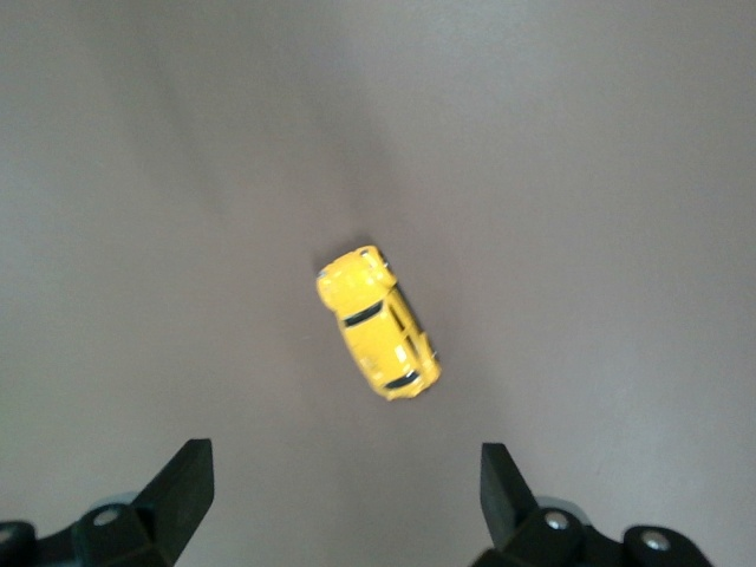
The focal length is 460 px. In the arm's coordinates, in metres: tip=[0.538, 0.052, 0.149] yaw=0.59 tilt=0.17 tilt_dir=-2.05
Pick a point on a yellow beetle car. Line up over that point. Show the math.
Yellow beetle car: pixel (392, 351)
Where the gripper would land: (389, 346)
Gap right in the image ≈ 0.002 m
Gap up in the image ≈ -0.003 m
Image right, in the arm's axes = (cos(yaw), sin(yaw)) = (cos(0.59), sin(0.59)) = (0.831, 0.556)
Image up, in the arm's axes = (-sin(yaw), cos(yaw)) = (-0.556, 0.831)
Move = gap right × image right + gap up × image up = 0.002 × (0.831, 0.556) + (-0.003) × (-0.556, 0.831) = (0.003, -0.001) m
Target = tip + move = (0.538, 0.052) + (0.003, -0.001) = (0.541, 0.051) m
Distance to move = √(0.003² + (-0.001)²) = 0.003 m
Lined up before the move (within 0.02 m)? 0.003 < 0.02, so yes
